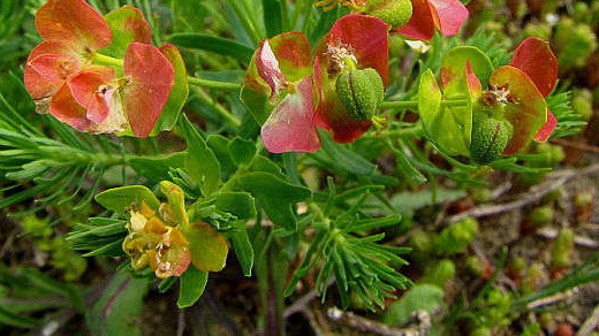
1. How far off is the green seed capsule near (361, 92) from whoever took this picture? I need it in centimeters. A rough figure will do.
7
